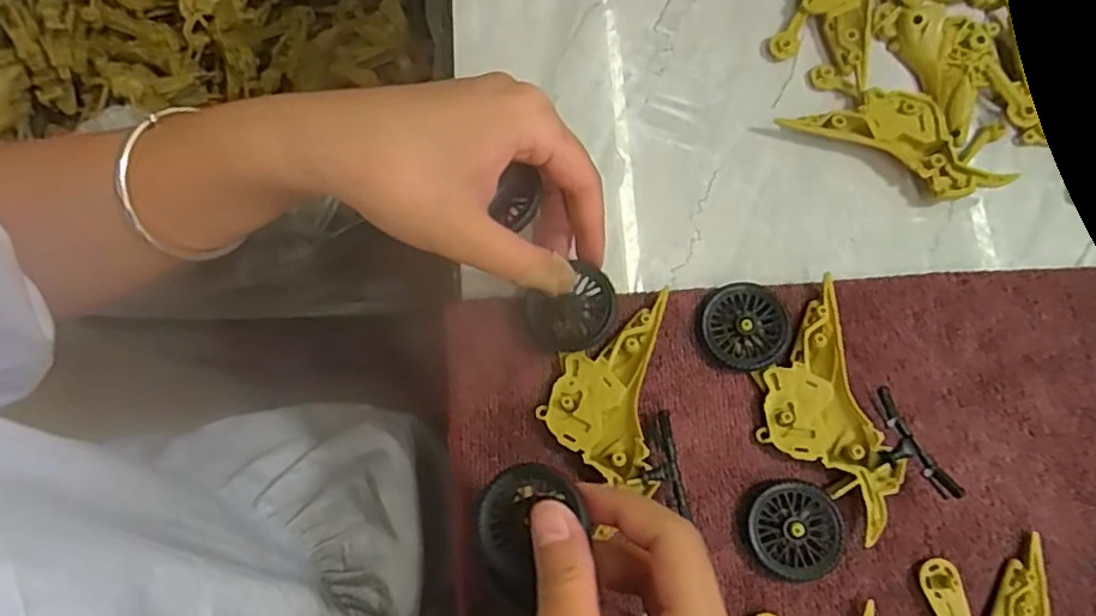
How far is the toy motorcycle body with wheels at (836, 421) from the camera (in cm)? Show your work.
Opposite edges: (824, 275), (962, 497)
True size ≈ 10.7 cm
Apparent size = √((962 - 824)² + (497 - 275)²) = 261 px
Focal length ≈ 670 px
Distance = focal length × true size / apparent size = 670 × 10.7 / 261 = 27.5 cm
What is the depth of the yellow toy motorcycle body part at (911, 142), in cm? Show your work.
Opposite edges: (775, 121), (1017, 176)
True size ≈ 11.5 cm
Apparent size = √((1017 - 775)² + (176 - 121)²) = 248 px
Distance = focal length × true size / apparent size = 670 × 11.5 / 248 = 31.1 cm
